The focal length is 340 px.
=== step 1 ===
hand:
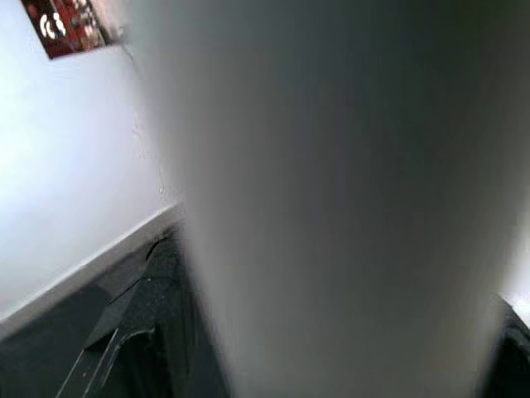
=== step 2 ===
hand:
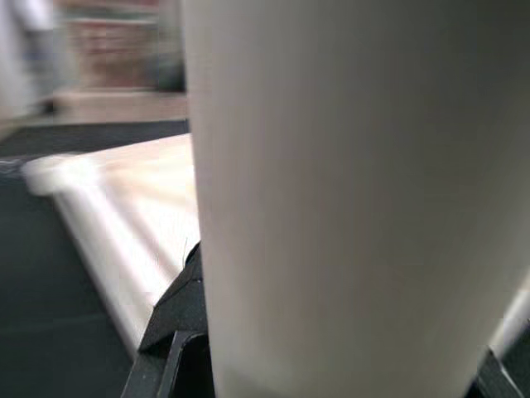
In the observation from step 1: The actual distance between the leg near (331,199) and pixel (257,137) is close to 1.8 centimeters.
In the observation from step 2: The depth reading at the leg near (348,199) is 4.8 centimeters.
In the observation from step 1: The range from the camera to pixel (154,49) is 6.0 centimeters.
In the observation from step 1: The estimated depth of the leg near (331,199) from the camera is 6.2 centimeters.
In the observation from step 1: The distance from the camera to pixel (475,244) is 6.7 centimeters.
